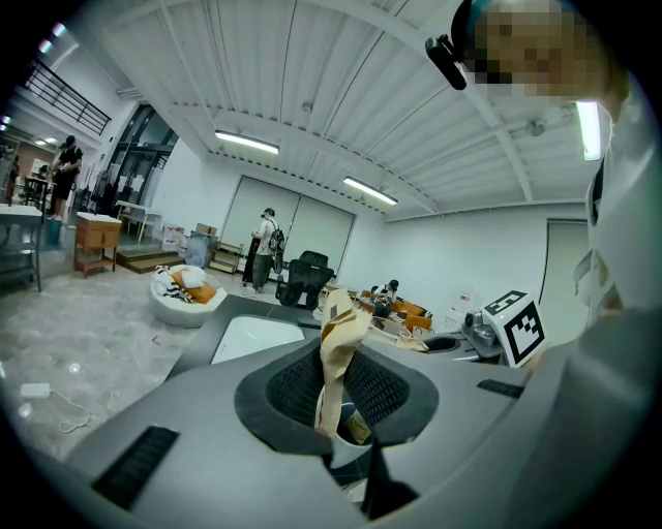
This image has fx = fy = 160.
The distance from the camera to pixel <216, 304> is 159.8 cm.
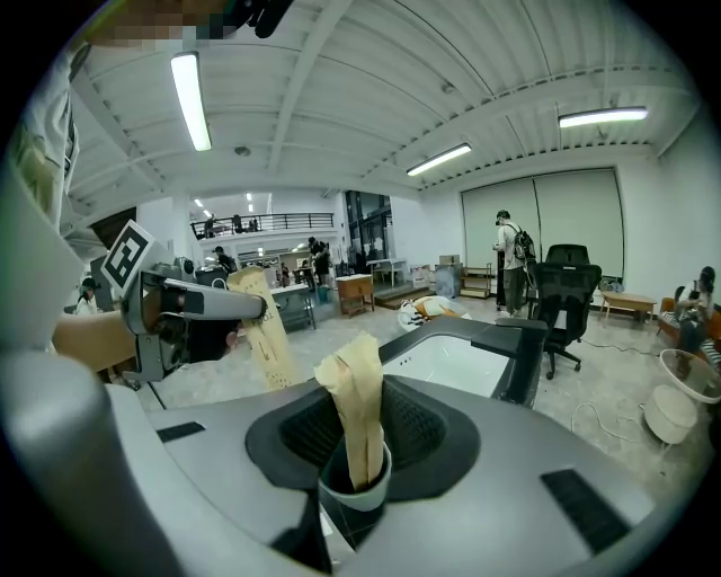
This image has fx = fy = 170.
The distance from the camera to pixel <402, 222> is 537.4 cm.
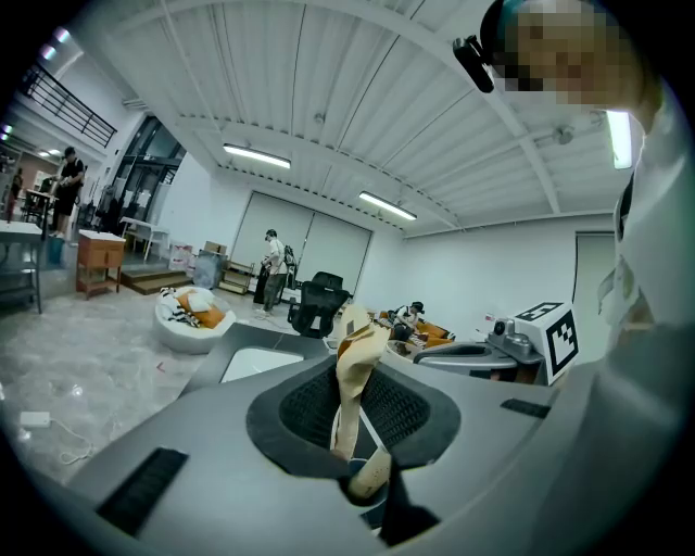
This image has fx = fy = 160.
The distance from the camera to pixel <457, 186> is 217.4 cm.
